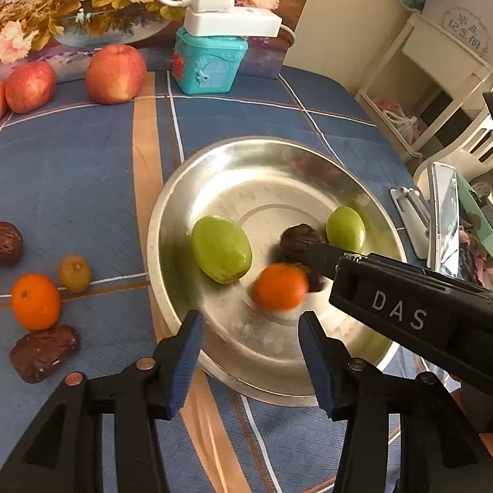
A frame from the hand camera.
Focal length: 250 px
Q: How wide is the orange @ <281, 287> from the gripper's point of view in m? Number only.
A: 0.04
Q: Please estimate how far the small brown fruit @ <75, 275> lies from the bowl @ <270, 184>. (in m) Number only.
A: 0.19
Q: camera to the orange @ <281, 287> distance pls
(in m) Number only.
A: 0.17
